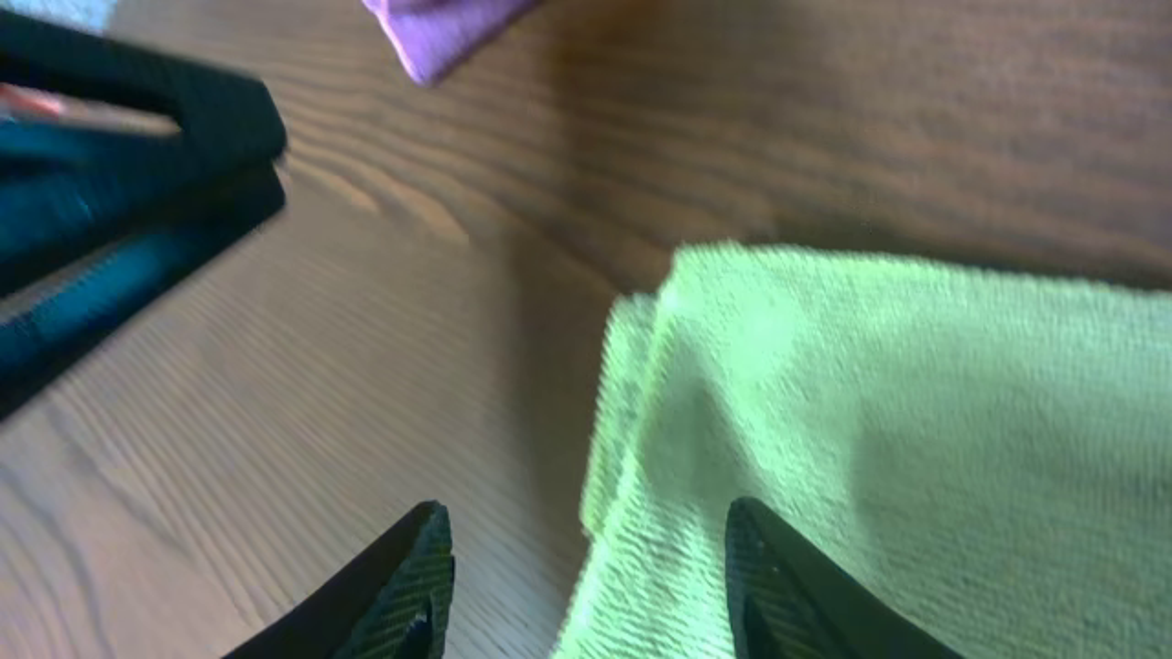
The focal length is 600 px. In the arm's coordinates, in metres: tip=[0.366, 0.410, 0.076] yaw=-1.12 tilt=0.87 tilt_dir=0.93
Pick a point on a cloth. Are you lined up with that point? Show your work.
Cloth: at (925, 399)
Spot straight below the gripper: (725, 535)
Error right in the image ≈ 0.053 m
Error up in the image ≈ 0.032 m
Image right, in the arm's axes = (cos(yaw), sin(yaw)) = (cos(-1.12), sin(-1.12)) = (0.436, -0.900)
Image up, in the arm's axes = (-sin(yaw), cos(yaw)) = (0.900, 0.436)
Move = error right * image right + error up * image up = 0.053 * (0.436, -0.900) + 0.032 * (0.900, 0.436) = (0.052, -0.034) m
Goal = tip + move = (0.366, 0.410) + (0.052, -0.034) = (0.418, 0.376) m
Distance to move = sqrt(0.052^2 + (-0.034)^2) = 0.062 m
Lined up (within 0.02 m)? 0.062 >= 0.02, so no
